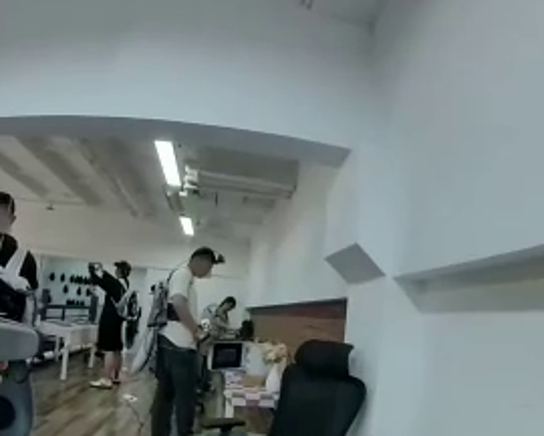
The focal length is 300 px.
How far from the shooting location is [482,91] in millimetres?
972

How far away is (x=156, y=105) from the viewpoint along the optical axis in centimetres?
151.1

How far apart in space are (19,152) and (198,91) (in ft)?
14.96

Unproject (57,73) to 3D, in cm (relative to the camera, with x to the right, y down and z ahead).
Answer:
(-117.0, -88.2, 146.5)

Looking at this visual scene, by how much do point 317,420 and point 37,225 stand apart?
247.59 inches

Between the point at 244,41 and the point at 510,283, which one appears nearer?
the point at 510,283

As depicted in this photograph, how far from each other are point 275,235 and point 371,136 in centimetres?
315.4

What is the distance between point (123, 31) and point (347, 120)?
4.560ft

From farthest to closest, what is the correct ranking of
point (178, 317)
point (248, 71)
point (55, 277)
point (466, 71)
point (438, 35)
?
1. point (55, 277)
2. point (178, 317)
3. point (248, 71)
4. point (438, 35)
5. point (466, 71)

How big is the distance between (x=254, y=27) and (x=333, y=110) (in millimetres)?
712

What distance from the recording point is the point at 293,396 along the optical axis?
142.4 cm

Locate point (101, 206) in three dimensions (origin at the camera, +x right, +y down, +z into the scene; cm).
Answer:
(-329.3, -32.5, 545.5)

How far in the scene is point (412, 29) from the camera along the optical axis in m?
1.48

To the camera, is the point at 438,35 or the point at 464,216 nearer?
the point at 464,216

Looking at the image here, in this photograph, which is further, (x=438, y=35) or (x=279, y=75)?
(x=279, y=75)

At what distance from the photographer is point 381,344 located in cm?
125.4

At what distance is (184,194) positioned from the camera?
4.27 m

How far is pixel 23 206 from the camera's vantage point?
16.738ft

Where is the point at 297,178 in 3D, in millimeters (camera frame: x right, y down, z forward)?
(309, -484, 3803)

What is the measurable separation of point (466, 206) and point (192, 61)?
1.50 m

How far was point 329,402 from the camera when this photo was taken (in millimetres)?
1260

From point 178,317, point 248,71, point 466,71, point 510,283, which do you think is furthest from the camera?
point 178,317

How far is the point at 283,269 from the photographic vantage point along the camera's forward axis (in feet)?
12.43
